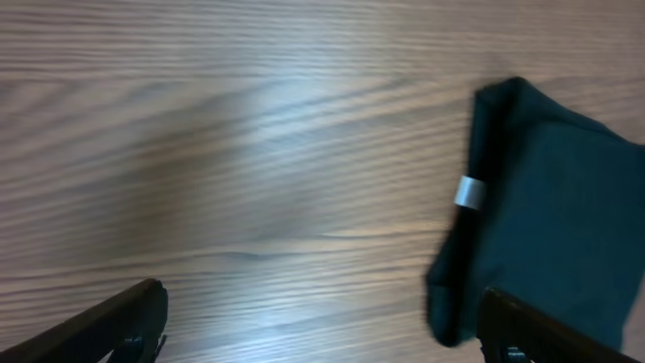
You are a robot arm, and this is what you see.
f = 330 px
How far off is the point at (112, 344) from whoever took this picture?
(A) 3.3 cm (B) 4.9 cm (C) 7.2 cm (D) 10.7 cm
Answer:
C
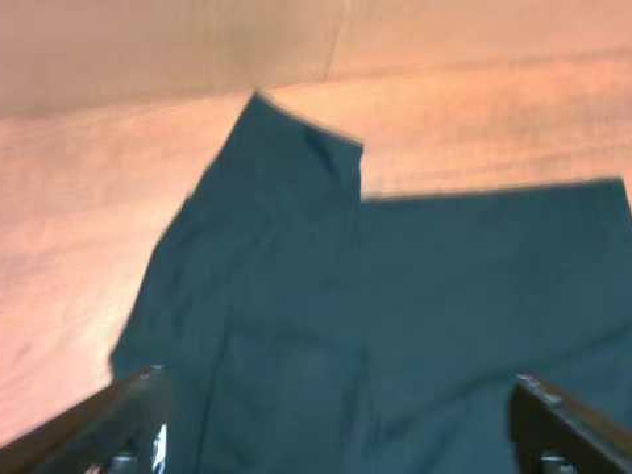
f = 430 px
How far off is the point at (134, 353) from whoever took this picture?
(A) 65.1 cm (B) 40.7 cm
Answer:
B
